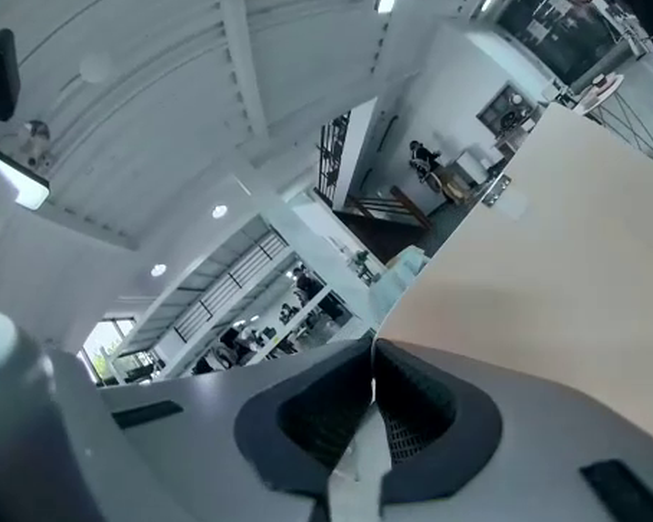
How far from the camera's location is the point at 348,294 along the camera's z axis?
2.065 meters

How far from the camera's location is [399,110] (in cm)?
385.8

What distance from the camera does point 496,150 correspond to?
9.103 feet

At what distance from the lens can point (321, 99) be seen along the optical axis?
8.287 feet

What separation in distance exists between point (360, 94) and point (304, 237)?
2.340 metres

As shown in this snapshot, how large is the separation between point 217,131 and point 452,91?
3.749m

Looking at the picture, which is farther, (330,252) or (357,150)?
(357,150)

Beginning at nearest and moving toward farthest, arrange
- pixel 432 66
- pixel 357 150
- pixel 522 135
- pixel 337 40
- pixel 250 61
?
pixel 250 61
pixel 337 40
pixel 522 135
pixel 432 66
pixel 357 150

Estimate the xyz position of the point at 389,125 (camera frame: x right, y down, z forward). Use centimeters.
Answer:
(134.8, -315.4, 433.1)

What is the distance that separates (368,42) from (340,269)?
9.354 feet

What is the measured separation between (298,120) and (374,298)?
2344 millimetres

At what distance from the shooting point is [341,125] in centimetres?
467.2

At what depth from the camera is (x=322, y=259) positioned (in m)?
2.155

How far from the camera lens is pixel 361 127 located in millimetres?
3779

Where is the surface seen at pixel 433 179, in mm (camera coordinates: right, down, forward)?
(2061, -1607, 3705)

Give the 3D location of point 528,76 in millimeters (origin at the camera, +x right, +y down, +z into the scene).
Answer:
(3109, -2978, 1778)

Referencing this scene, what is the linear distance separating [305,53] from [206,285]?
257.4 centimetres

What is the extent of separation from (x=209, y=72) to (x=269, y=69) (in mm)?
617

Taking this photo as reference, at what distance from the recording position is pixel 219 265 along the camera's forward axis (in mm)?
2059

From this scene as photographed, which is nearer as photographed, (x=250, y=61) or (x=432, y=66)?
(x=250, y=61)

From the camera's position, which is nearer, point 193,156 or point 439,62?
point 193,156

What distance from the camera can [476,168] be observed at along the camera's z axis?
10.375ft

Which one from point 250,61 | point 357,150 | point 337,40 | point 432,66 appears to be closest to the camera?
point 250,61
